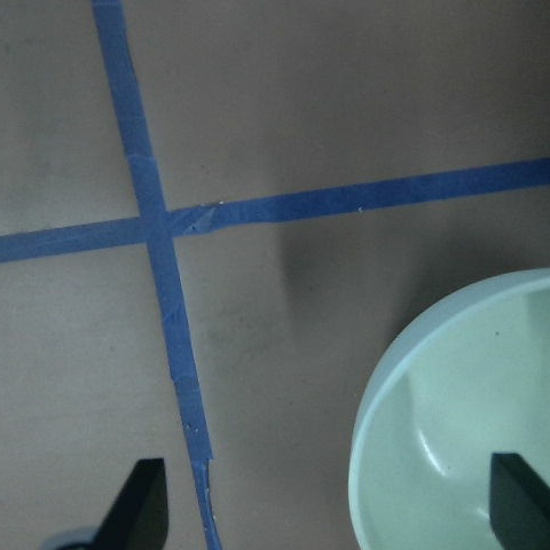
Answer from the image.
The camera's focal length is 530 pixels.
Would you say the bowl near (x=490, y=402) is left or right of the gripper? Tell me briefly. I'd say right.
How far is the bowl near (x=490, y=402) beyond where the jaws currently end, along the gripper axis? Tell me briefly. The bowl near (x=490, y=402): 5.6 cm.
